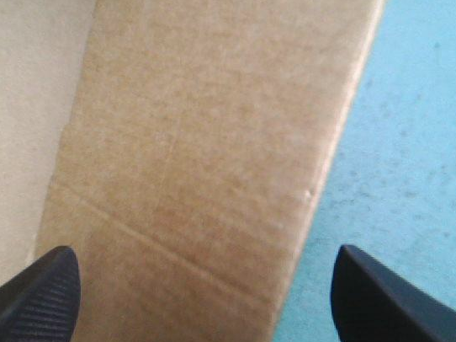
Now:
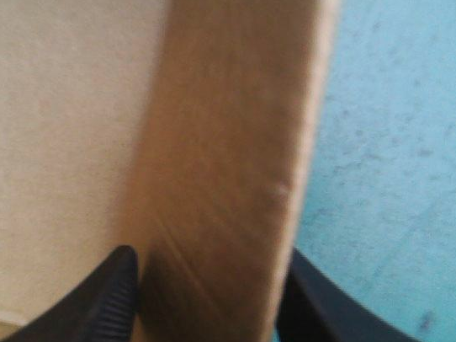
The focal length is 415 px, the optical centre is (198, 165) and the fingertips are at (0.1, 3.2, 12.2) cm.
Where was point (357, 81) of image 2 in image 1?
[351, 128]
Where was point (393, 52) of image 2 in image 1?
[383, 106]
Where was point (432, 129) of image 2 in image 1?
[416, 174]
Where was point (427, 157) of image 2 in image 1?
[412, 198]
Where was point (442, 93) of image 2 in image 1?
[425, 144]
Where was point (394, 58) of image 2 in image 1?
[384, 111]
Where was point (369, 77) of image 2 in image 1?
[362, 126]
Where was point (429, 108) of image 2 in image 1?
[414, 156]
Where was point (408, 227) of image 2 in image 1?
[395, 259]
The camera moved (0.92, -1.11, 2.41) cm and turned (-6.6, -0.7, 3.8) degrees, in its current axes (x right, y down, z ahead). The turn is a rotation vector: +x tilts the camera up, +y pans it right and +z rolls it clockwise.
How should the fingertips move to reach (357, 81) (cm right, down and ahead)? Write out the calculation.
Match in image 1: (351, 128)
Lens distortion: small
Corrected for the turn = (351, 128) rotated by (6.6, 0.7, -3.8) degrees = (355, 68)
Shift in y = 68 - 81 = -13 px
Pixels from centre = 68 - 165 = -97 px
Depth = (focal length * move down - pixels from centre * move ahead) / shift = (415 * (-1.11) - (-97) * 2.41) / (-13) = (-460.65 - (-233.77)) / (-13) = -226.88 / (-13) = 17.5 cm
Right of the camera = (x - centre x) * depth / focal length = (357 - 198) * 17.5 / 415 = 6.7 cm
Down from the camera = (y - centre y) * depth / focal length = (81 - 165) * 17.5 / 415 = -3.5 cm
Offset = (right, down, depth) - fingertips = (6.7, -3.5, 17.5) - (0.1, 3.2, 12.2) = (6.6, -6.7, 5.3) cm
Between the fingers? no
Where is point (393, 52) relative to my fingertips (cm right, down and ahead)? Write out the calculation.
Match in image 1: (383, 106)
Lens distortion: small
Corrected for the turn = (383, 106) rotated by (6.6, 0.7, -3.8) degrees = (388, 43)
Shift in y = 43 - 52 = -9 px, too small to triangulate
Depth by eye ~ 17.2 cm
Right of the camera = (x - centre x) * depth / focal length = (393 - 198) * 17.2 / 415 = 8.1 cm
Down from the camera = (y - centre y) * depth / focal length = (52 - 165) * 17.2 / 415 = -4.7 cm
Offset = (right, down, depth) - fingertips = (8.1, -4.7, 17.2) - (0.1, 3.2, 12.2) = (8.0, -7.9, 5.0) cm
Between the fingers? no
